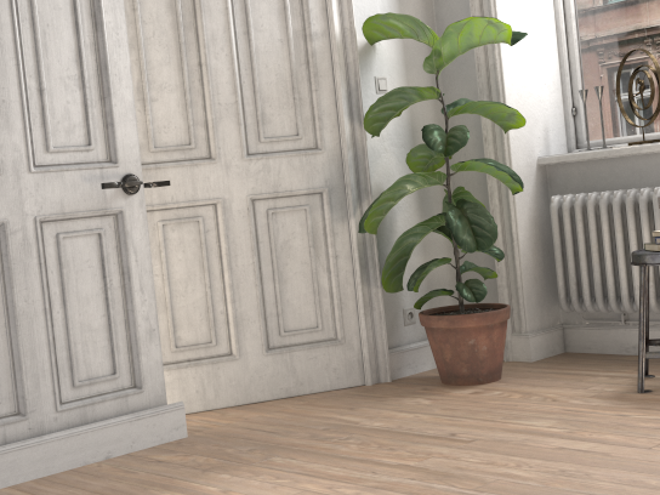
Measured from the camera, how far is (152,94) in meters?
4.51

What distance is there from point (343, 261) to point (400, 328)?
46 cm

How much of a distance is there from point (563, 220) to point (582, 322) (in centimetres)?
53

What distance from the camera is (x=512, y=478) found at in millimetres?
3159

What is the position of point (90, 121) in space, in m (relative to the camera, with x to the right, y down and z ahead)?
(-0.89, -0.46, 3.92)

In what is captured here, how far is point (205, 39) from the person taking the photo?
4.57 m

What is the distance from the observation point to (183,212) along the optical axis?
4.56 metres

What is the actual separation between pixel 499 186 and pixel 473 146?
0.24m

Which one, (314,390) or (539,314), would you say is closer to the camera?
(314,390)

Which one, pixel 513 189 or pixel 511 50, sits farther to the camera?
pixel 511 50

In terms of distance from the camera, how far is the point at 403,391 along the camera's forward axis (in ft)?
15.2

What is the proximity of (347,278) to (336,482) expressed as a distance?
165cm

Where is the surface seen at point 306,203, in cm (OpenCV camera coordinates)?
(-11, -20, 477)

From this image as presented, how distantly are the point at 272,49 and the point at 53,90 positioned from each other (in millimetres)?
1190

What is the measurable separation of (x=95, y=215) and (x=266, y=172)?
3.21ft

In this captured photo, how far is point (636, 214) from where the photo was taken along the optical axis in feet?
15.7

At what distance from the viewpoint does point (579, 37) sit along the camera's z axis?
5.31m

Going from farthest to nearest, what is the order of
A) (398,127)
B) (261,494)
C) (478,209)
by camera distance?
(398,127) > (478,209) > (261,494)

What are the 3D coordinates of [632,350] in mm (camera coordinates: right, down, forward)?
(1366, 464, 5003)

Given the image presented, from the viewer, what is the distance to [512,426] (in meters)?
3.81

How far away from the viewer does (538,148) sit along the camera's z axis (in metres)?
5.20

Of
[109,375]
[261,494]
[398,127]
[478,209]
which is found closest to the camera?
[261,494]

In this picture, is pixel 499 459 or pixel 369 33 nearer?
pixel 499 459
